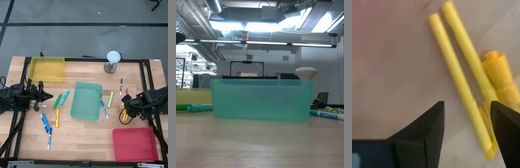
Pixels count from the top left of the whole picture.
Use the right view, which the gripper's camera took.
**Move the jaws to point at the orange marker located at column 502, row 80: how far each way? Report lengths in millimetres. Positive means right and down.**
(31, -17)

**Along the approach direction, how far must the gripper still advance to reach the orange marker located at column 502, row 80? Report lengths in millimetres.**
16

